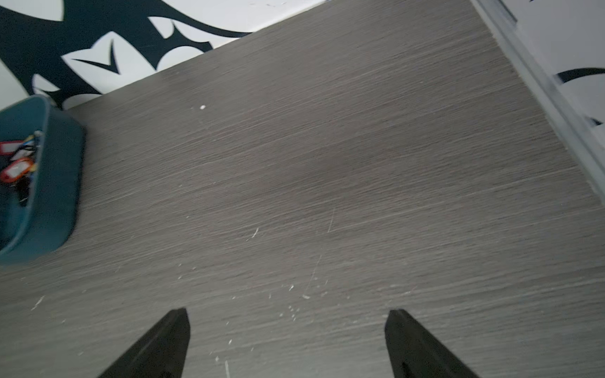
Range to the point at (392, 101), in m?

0.304 m

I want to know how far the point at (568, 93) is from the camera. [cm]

27.7 cm

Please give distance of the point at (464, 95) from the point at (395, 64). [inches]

3.7 in

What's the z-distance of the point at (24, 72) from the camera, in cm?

42.0 cm

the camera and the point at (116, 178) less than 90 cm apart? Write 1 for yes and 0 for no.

1

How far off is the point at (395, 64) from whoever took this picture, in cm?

32.2 cm

